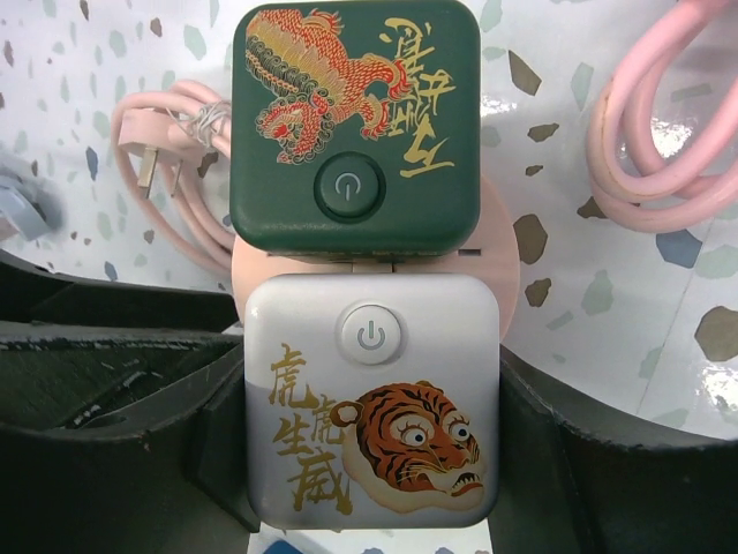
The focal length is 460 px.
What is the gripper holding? The white cube with a tiger
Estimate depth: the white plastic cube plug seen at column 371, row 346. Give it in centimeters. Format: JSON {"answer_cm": 9.6}
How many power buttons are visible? Two
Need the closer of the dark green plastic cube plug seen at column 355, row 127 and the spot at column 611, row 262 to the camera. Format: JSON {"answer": "dark green plastic cube plug seen at column 355, row 127"}
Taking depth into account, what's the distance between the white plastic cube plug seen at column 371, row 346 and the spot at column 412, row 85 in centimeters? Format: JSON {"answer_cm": 5.6}
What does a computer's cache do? It keeps frequently used data close by so it can be accessed faster.
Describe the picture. A black gripper holds a white cube with a tiger design near a green decorated cube, with pink cables on a speckled surface.
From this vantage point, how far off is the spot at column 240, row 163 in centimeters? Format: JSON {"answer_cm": 9.8}
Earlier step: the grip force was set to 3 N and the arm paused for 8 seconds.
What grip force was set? 3 N
